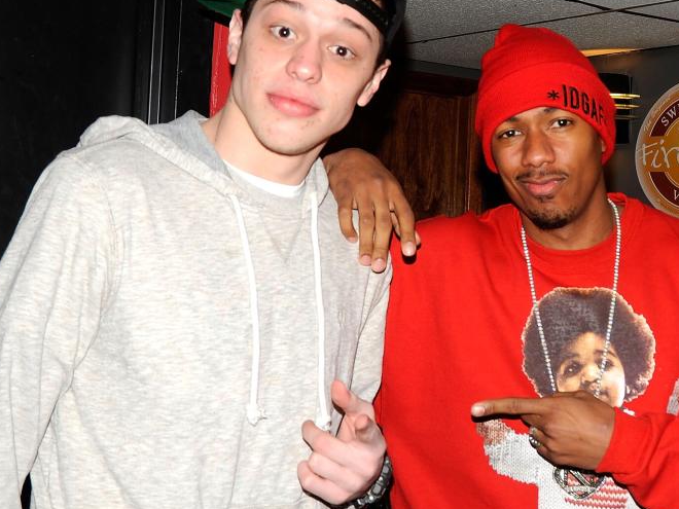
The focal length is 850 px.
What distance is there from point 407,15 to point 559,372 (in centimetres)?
236

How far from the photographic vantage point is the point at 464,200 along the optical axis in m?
4.98

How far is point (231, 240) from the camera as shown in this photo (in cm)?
123

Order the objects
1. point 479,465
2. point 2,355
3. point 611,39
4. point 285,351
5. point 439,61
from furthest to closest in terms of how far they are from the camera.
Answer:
point 439,61 > point 611,39 > point 479,465 > point 285,351 > point 2,355

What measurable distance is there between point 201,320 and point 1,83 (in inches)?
22.7

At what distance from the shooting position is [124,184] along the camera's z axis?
1143 millimetres

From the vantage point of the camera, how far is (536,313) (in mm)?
1672

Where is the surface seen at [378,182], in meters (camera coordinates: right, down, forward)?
(0.07, -0.13, 1.55)

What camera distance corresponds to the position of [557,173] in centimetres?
178

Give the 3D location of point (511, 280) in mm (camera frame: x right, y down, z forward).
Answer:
(353, 53, 1722)

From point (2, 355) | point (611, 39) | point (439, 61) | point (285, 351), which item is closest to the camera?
point (2, 355)

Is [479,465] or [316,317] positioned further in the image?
[479,465]

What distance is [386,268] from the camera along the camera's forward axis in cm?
151

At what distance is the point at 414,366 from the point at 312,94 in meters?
0.69

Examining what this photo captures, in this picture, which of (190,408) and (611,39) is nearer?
(190,408)

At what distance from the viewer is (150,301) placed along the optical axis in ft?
3.73

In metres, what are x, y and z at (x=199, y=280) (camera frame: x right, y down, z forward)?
(-0.19, 0.04, 1.18)

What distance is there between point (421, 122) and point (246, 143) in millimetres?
3694

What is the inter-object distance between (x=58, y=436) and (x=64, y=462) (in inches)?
1.3

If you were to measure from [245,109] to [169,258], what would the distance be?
0.25 meters

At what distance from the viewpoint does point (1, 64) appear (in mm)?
1417

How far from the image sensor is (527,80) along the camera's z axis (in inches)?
72.2

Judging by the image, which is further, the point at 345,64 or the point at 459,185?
the point at 459,185
